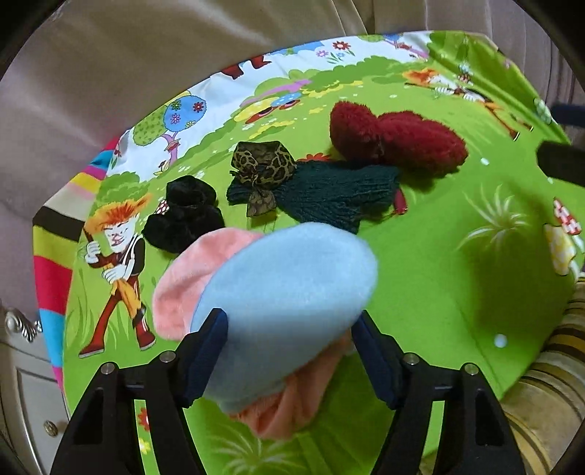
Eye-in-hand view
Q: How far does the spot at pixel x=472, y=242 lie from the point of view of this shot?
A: roughly 5.1 inches
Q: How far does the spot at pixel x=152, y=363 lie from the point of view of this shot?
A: roughly 2.6 inches
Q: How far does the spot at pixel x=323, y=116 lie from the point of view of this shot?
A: roughly 10.1 inches
